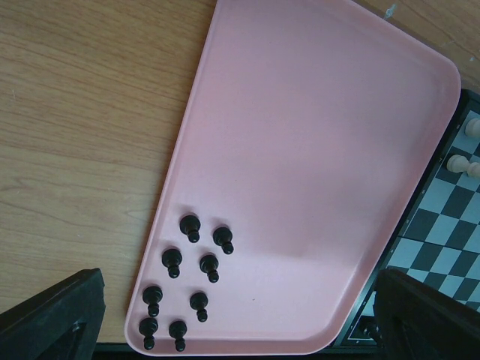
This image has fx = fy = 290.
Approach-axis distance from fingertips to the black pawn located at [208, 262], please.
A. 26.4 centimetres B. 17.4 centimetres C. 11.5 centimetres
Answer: C
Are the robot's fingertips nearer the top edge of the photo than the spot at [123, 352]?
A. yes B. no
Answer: A
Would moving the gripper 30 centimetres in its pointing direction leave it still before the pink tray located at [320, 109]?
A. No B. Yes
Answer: A
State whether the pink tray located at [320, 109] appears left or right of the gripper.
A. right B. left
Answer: A
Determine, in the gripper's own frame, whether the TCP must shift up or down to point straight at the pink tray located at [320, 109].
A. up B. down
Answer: A
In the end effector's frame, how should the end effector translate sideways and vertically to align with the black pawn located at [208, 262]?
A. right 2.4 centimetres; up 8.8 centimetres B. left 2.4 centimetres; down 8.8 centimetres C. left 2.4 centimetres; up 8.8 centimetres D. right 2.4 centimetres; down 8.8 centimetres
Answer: B
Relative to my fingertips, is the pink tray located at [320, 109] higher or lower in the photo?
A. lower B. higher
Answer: B
